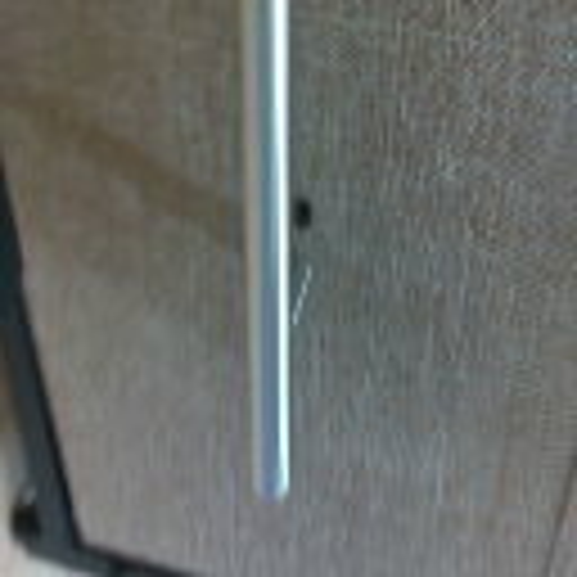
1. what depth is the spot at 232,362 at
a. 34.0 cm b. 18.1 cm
b
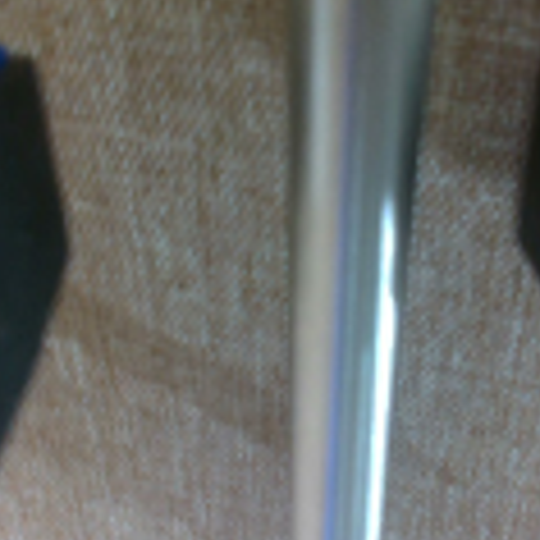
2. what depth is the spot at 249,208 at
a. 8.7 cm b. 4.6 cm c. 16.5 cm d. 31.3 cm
a
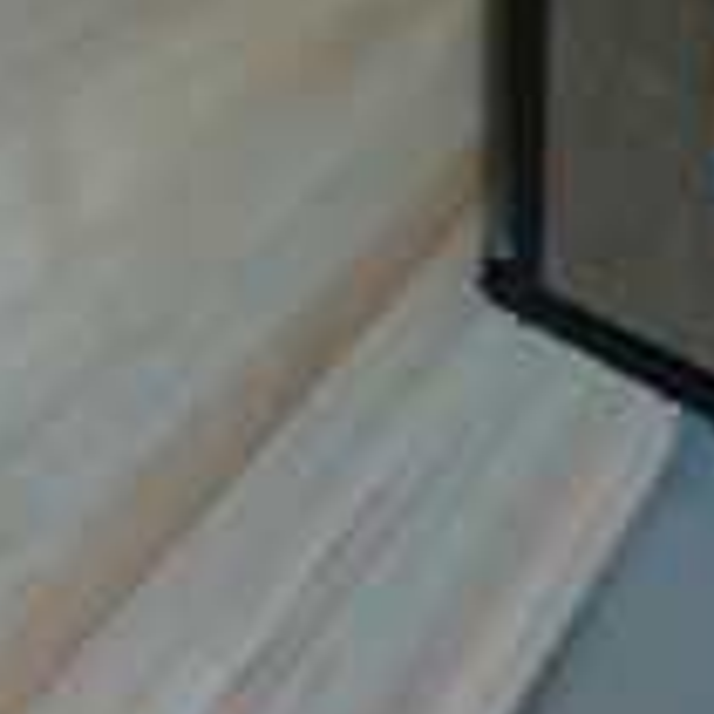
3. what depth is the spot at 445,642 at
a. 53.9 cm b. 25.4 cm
a
